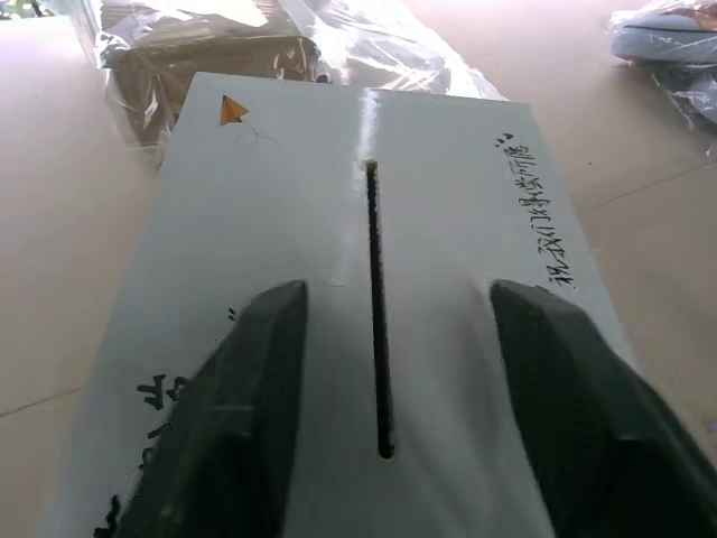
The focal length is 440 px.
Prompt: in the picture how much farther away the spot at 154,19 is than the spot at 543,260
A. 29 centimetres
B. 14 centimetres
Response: B. 14 centimetres

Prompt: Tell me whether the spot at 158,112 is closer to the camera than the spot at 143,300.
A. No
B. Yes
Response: A. No

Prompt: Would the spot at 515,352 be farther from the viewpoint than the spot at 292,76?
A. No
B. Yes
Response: A. No

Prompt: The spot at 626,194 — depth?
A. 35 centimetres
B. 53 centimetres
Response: A. 35 centimetres

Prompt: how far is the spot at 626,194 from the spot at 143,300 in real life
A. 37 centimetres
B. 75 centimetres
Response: A. 37 centimetres

